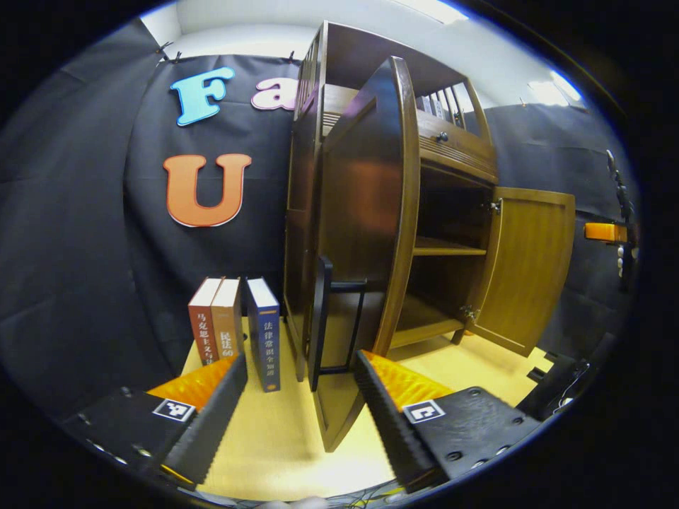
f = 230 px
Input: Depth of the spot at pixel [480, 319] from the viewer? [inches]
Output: 22.9 inches
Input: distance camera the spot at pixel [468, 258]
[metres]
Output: 0.649 metres
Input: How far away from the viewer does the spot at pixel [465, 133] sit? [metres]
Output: 0.448 metres
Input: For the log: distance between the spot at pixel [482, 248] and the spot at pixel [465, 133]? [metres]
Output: 0.374 metres
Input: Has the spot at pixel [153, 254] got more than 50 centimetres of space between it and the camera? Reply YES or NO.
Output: YES
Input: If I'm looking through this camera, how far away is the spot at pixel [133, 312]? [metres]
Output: 0.521 metres
